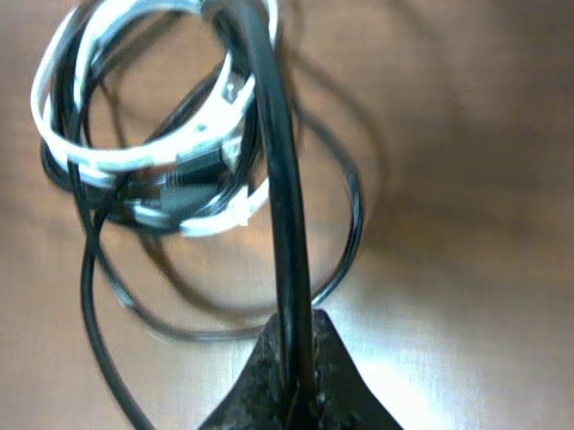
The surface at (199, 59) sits 18 centimetres from the camera.
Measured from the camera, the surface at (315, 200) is 16 centimetres away.
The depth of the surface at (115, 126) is 19 centimetres.
